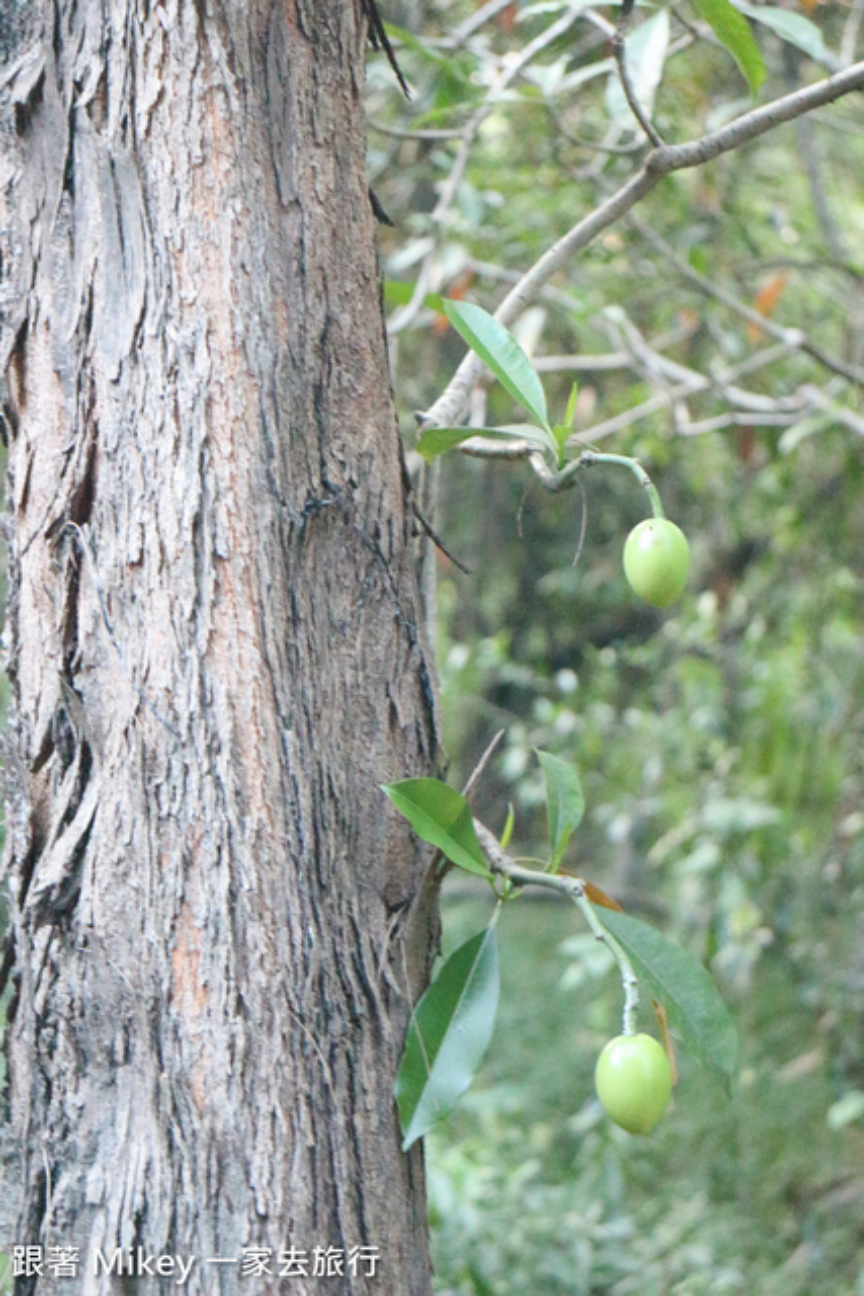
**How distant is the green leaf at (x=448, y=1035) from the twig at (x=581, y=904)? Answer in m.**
Approx. 0.109 meters.

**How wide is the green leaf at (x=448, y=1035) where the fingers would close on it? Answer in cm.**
Approx. 4.5 centimeters.

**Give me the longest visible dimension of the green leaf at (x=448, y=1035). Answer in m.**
Approx. 0.141 meters.

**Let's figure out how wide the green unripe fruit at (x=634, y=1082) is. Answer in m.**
Approx. 0.042 meters.

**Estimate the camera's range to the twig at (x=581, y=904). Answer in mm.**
Approx. 1081 millimeters.

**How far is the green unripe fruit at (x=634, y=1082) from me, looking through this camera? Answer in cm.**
Approx. 102.7 centimeters.

